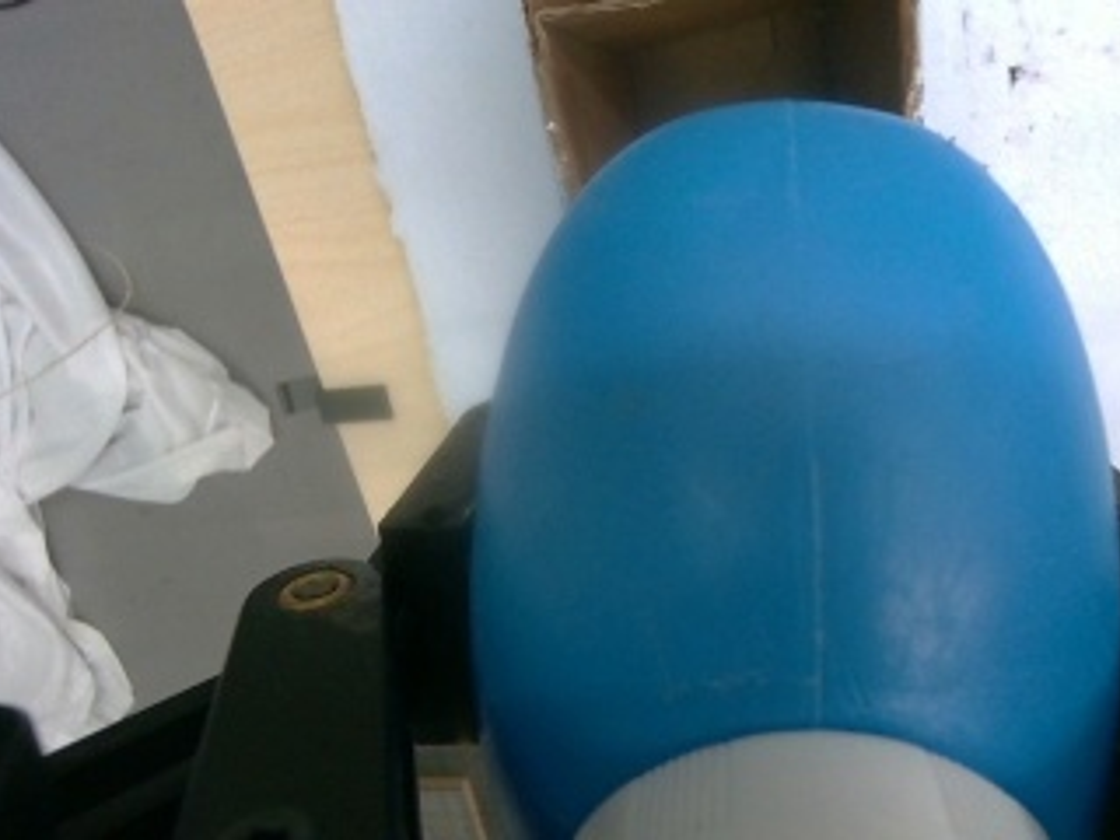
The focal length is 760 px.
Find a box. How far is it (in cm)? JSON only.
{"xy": [659, 78], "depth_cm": 34.3}
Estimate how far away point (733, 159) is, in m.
0.080
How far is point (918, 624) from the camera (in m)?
0.062
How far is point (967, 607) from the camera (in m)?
0.064
